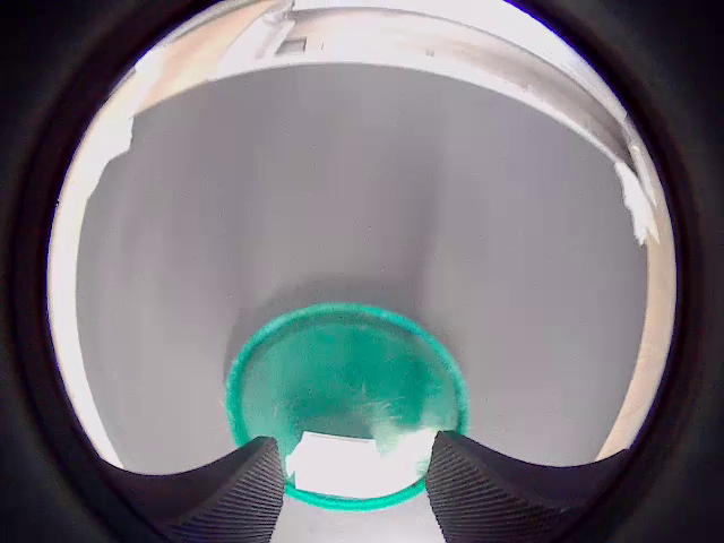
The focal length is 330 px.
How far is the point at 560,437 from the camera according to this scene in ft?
0.322

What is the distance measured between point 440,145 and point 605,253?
91 millimetres

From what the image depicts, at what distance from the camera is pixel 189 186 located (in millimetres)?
101

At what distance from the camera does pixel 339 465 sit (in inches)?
3.82

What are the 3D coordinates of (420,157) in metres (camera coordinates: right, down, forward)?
(0.018, -0.041, 0.099)

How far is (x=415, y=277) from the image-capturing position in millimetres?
100

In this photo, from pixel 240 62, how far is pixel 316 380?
151mm

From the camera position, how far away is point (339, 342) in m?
0.097

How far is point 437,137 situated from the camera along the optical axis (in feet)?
0.325

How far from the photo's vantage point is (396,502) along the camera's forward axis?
93 mm

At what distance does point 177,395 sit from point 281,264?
76 mm

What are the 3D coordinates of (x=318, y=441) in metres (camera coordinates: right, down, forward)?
(-0.016, 0.057, 0.097)

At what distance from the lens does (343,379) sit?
3.84 inches

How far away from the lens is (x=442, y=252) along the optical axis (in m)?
0.100

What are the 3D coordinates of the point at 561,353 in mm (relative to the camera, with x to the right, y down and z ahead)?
(79, 29, 99)

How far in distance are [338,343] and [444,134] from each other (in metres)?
0.080

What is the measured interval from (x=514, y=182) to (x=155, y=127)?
0.565 feet

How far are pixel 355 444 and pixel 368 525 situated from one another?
6.0 cm
